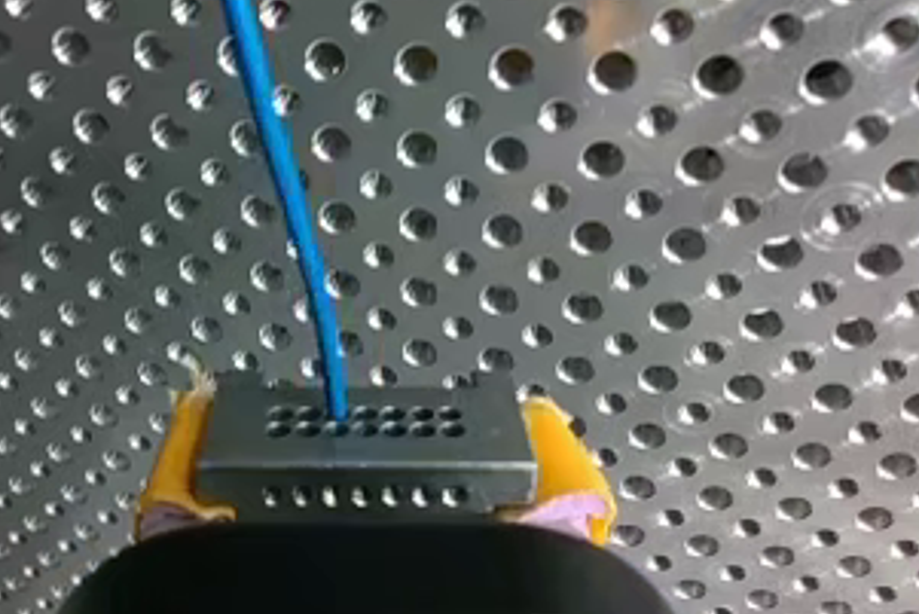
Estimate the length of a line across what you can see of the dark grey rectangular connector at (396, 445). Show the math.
Actual size ≈ 3.8 cm
Endpoints: (203, 445), (529, 445)
Size in pixels = 529 - 203 = 326 px
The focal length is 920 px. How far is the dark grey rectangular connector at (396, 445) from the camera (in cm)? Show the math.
Distance from the camera = focal length * actual size / size in pixels = 920 * 3.8 / 326 = 10.7 cm
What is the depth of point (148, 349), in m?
0.266
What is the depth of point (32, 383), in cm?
28.7
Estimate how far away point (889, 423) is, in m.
0.224
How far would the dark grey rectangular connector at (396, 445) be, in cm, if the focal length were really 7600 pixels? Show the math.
Distance from the camera = focal length * actual size / size in pixels = 7600 * 3.8 / 326 = 88.6 cm
